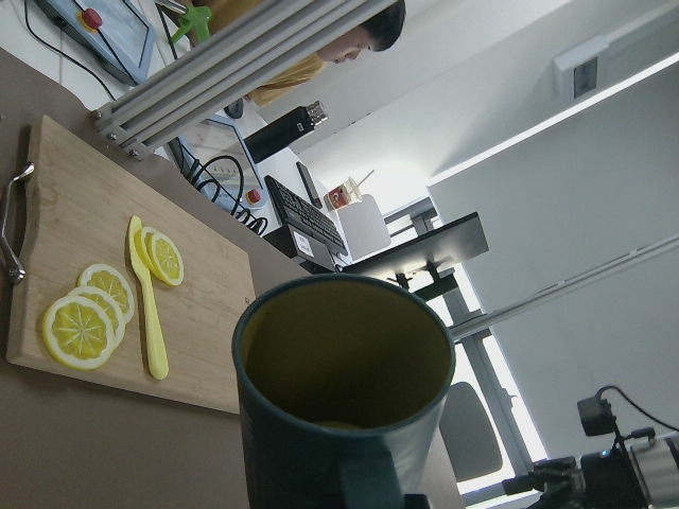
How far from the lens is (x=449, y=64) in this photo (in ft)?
7.743

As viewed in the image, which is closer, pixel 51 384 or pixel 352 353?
pixel 352 353

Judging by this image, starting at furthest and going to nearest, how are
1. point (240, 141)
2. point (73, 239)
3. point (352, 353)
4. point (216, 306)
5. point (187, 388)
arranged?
point (240, 141) → point (216, 306) → point (187, 388) → point (73, 239) → point (352, 353)

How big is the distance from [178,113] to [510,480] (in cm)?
60.5

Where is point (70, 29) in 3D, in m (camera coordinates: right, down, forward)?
(-0.415, -0.352, 0.757)

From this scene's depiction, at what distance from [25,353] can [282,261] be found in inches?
22.06

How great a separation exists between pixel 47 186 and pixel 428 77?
2227 mm

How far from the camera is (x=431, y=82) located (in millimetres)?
2399

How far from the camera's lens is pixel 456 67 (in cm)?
236.2

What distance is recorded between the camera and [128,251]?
0.481 metres

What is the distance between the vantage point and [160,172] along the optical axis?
2.039ft

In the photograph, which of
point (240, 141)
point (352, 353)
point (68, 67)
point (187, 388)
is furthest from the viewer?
point (240, 141)

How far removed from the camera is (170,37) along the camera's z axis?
43.73 inches

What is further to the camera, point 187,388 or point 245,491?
point 245,491

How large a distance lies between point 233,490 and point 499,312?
1.167 m

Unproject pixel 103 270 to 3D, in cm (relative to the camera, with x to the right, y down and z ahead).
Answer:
(-20.7, 1.2, 43.1)

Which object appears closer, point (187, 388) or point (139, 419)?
point (139, 419)

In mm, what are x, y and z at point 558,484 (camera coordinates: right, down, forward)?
(253, 263, 570)

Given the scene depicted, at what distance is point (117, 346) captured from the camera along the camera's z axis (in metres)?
0.403

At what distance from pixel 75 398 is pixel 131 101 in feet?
1.043

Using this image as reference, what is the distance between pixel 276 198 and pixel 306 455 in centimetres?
117.7

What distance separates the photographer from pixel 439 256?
124.4cm

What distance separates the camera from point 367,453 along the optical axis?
13.0cm
